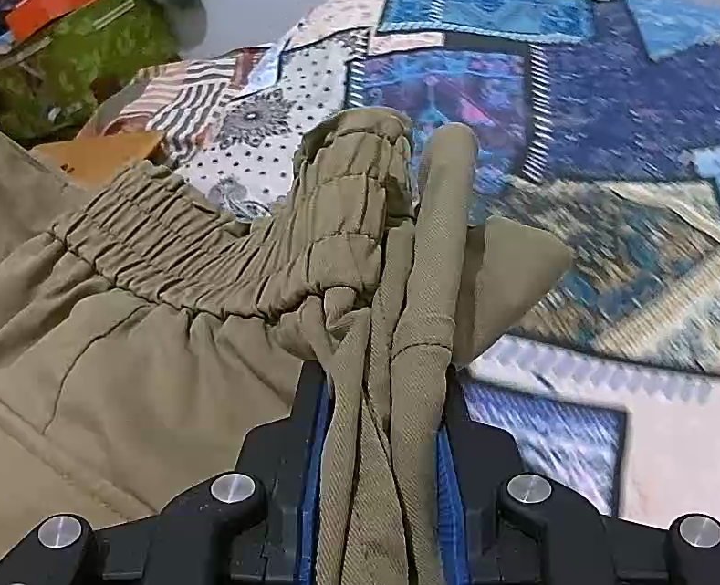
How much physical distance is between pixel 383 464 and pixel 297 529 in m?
0.038

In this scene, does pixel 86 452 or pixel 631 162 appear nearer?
pixel 86 452

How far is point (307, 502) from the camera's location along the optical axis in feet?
0.255

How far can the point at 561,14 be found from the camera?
0.579 metres

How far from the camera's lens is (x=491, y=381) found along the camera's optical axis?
10.70 inches

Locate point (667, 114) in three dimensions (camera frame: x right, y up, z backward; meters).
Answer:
(0.266, 0.150, -0.418)

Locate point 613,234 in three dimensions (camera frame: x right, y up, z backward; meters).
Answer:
(0.158, 0.034, -0.325)

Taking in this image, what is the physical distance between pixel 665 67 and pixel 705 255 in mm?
253

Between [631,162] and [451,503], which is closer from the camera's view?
[451,503]

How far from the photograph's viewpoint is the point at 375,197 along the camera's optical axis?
14.0cm

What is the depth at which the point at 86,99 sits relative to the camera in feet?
4.420

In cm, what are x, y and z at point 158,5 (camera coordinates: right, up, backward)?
(-64.2, 88.8, -152.3)

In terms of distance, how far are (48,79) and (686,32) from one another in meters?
1.519

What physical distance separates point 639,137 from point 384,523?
42.3 centimetres

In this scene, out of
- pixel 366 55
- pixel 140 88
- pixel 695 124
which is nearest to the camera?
pixel 695 124

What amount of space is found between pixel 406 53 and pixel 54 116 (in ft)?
4.246

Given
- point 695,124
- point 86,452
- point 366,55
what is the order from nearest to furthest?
point 86,452
point 695,124
point 366,55

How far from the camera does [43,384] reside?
0.549 feet

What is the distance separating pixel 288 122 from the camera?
23.69 inches

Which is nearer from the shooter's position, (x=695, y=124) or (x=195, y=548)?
(x=195, y=548)

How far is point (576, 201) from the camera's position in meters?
0.369

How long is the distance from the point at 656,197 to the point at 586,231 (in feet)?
0.274

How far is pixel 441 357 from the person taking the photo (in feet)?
0.370
